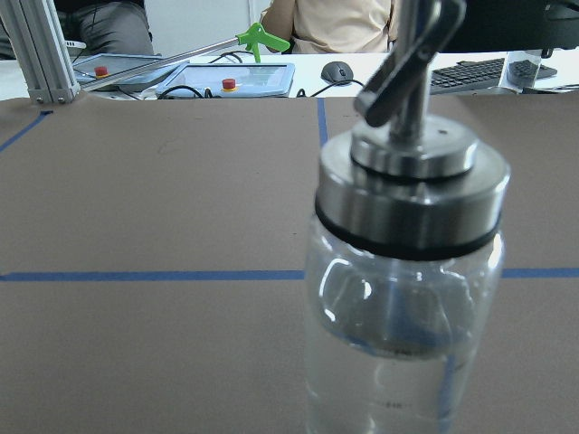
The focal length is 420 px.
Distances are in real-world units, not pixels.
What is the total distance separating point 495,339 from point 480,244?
191mm

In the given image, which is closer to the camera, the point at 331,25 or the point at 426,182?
the point at 426,182

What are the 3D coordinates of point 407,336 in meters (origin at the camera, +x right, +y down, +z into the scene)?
(0.033, 0.034, 0.119)

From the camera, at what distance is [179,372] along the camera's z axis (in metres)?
0.251

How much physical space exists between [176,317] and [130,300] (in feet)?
0.134

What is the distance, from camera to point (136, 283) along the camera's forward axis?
1.033 feet

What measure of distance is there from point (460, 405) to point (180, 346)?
6.65 inches

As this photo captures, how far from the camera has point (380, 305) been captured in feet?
0.385

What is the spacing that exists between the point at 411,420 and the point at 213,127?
1.549ft

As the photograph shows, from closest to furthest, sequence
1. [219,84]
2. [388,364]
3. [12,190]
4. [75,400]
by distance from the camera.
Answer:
[388,364], [75,400], [12,190], [219,84]

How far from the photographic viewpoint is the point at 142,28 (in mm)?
1457

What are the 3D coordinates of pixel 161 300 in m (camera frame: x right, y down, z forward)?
(-0.093, 0.061, 0.300)

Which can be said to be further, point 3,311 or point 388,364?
point 3,311

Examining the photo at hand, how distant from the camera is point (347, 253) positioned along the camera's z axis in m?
0.115

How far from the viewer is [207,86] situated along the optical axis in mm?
927

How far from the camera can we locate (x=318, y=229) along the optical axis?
0.121 meters

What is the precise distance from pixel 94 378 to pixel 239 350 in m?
0.086

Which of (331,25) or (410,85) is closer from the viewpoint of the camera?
(410,85)

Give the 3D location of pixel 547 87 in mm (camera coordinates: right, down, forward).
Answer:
(578, -289, 937)

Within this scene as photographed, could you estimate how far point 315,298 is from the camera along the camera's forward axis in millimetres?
135

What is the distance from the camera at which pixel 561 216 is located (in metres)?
0.377

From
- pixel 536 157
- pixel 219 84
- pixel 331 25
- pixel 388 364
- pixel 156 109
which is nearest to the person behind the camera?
pixel 388 364

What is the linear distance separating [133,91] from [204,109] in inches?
18.16
